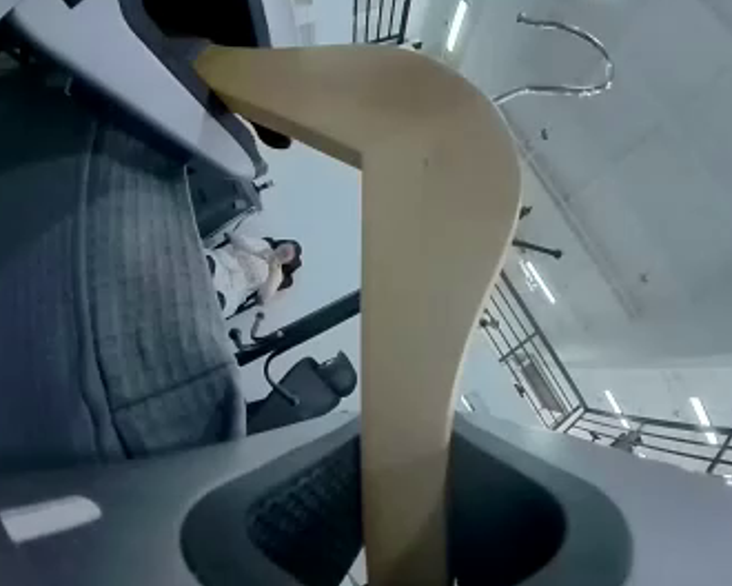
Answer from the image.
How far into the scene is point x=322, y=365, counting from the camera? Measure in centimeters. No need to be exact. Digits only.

173

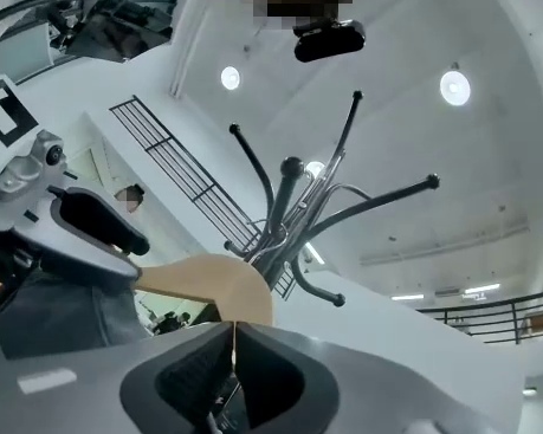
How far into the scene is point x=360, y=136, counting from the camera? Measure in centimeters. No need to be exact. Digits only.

404

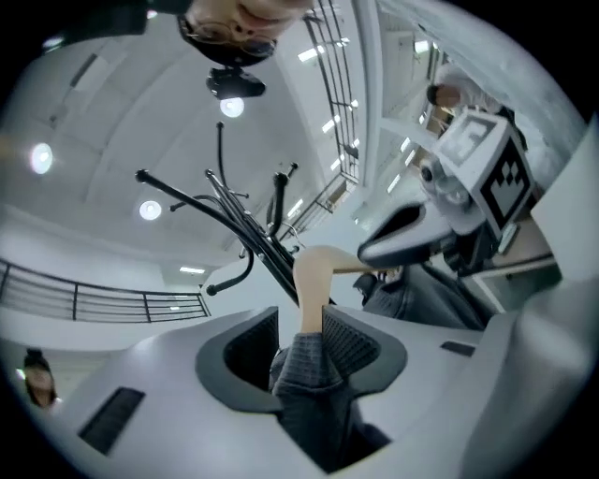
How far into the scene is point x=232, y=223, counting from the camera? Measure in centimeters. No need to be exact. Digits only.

23

